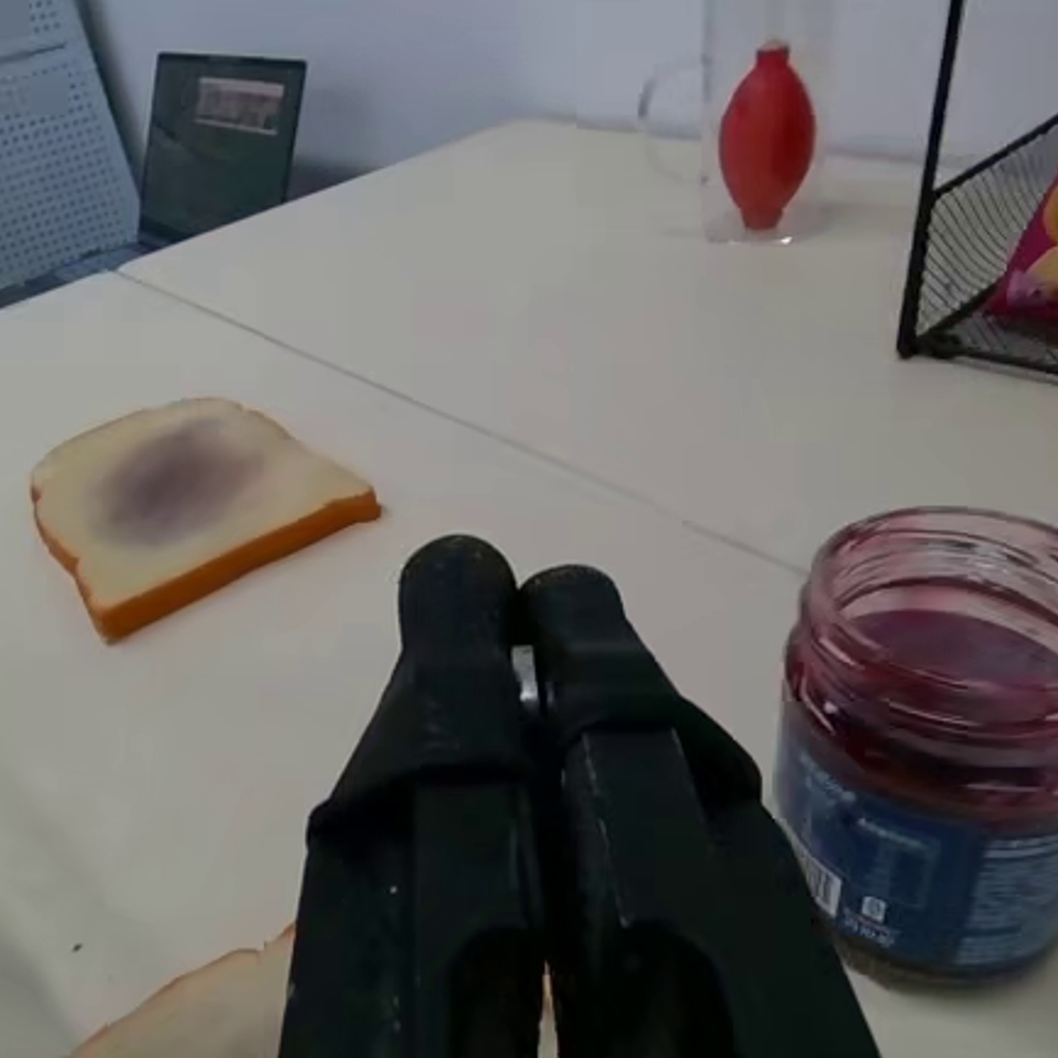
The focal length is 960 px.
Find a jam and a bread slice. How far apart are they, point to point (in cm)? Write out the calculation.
Jam: pixel (927, 827), depth ≈ 16.7 cm
Bread slice: pixel (167, 502), depth ≈ 37.0 cm
Offset in the image plane ≈ 19.5 cm
Depth offset = 37.0 - 16.7 = 20.3 cm
Total distance = √(offset in the image plane² + depth offset²) = √(19.5² + 20.3²) = 28.1 cm
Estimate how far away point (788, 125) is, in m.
0.49
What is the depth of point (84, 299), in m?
0.63
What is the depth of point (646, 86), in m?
0.73
